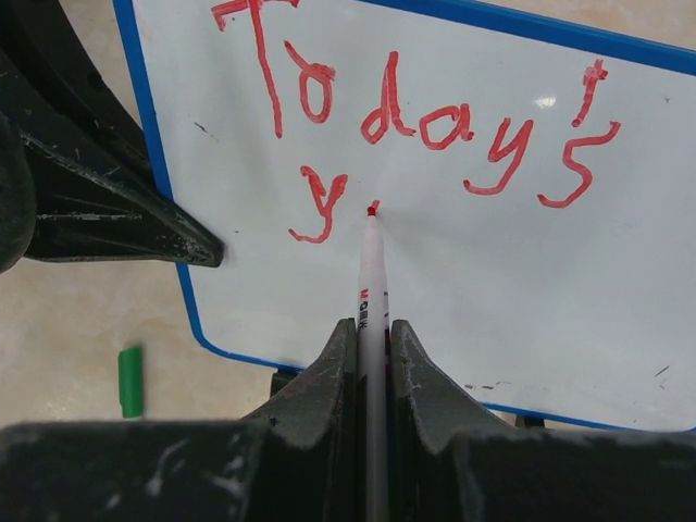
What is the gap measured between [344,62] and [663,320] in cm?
17.4

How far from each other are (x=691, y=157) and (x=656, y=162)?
0.40 inches

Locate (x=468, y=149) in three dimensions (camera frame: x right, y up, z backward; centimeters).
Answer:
(4.1, 3.8, -15.8)

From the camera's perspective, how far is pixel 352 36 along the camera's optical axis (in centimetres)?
14.0

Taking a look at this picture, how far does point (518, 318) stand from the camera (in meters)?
0.213

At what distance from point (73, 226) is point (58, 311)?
0.447 ft

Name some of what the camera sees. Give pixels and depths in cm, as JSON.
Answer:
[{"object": "red marker", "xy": [370, 272], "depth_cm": 15.8}]

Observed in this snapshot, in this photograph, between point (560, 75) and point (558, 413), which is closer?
point (560, 75)

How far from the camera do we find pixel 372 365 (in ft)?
0.336

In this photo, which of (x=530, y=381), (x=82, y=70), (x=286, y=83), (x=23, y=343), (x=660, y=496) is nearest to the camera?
(x=660, y=496)

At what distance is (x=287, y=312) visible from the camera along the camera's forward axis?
24.4cm

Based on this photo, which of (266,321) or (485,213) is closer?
(485,213)

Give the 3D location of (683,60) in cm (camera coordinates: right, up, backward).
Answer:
(9.5, 5.7, -12.4)

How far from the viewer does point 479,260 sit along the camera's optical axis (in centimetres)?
19.2

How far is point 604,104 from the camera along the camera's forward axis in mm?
137

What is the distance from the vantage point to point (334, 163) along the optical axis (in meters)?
0.173

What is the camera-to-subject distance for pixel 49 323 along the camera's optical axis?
1.026 ft

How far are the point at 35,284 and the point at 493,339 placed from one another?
0.285 m
